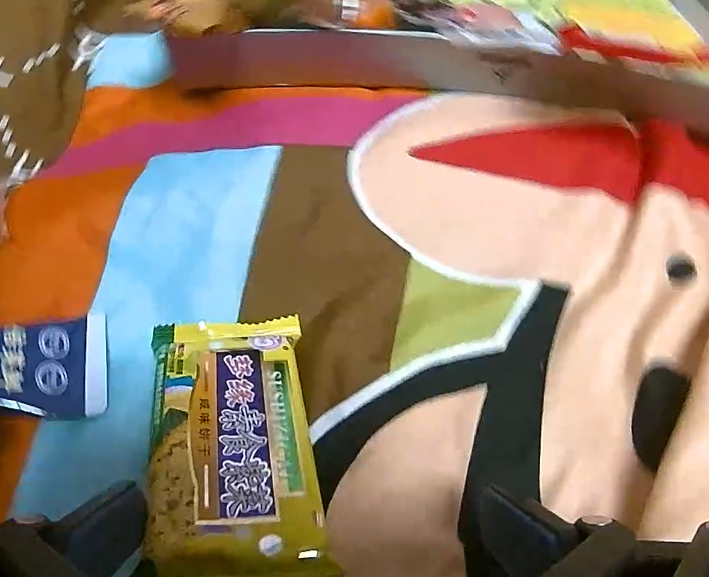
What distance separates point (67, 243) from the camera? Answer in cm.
22.0
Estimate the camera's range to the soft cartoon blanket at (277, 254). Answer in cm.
22.3
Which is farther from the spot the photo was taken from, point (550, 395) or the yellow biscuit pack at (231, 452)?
point (550, 395)
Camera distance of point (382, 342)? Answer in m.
0.214
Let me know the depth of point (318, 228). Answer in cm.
22.8
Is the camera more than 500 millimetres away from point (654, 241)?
Nope.
